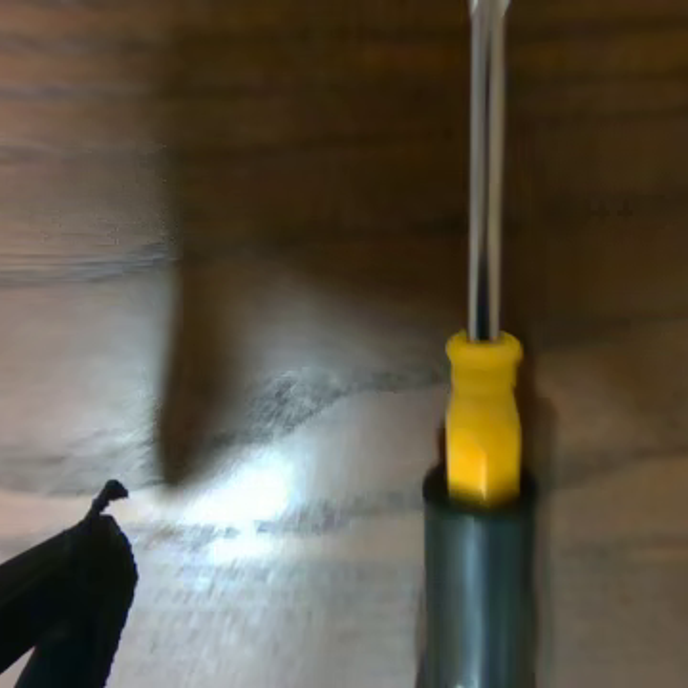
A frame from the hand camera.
Prompt: How far do the arm's fingertips sit from the screwdriver near x=480, y=497?
Response: 1.5 cm

